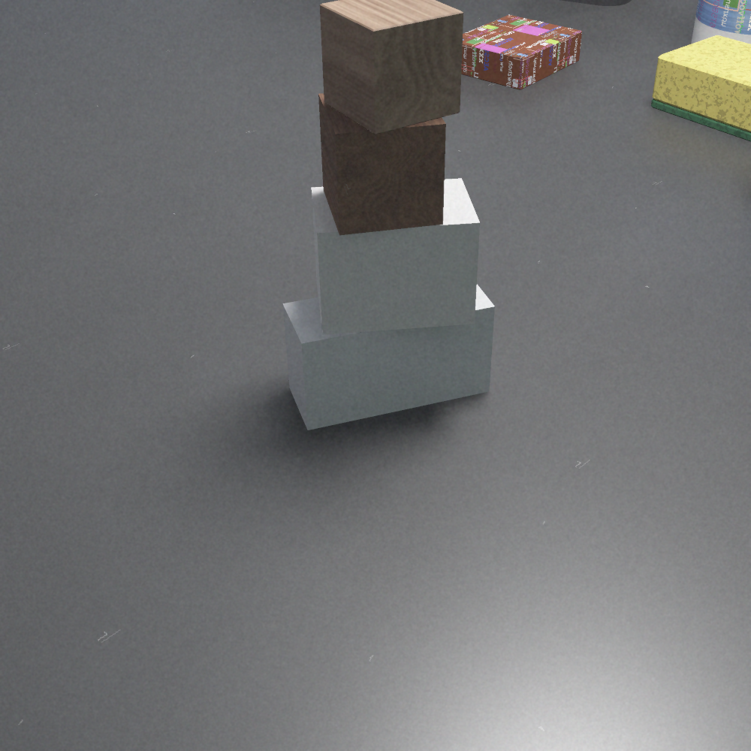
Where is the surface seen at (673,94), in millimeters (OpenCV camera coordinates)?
(223, -210, 745)

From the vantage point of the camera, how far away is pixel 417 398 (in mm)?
466

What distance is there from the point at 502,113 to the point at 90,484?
1.536ft

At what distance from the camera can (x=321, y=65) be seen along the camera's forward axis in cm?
85.4

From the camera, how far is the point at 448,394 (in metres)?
0.471

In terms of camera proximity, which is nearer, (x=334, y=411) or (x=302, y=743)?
(x=302, y=743)

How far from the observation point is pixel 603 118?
29.54 inches

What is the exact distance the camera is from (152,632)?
364mm

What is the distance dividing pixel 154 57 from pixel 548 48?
343 mm

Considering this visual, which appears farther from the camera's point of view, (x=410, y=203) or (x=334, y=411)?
(x=334, y=411)

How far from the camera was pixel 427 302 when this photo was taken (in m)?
0.429

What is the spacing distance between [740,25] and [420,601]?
1.976 ft

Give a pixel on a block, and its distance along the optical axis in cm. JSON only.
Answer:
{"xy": [398, 270], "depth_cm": 41.8}

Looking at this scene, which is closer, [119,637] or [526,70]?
[119,637]

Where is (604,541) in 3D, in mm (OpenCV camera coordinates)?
(92, 66, 398)

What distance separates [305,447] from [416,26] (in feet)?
0.611

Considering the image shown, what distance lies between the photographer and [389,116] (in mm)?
374

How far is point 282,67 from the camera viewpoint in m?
0.852
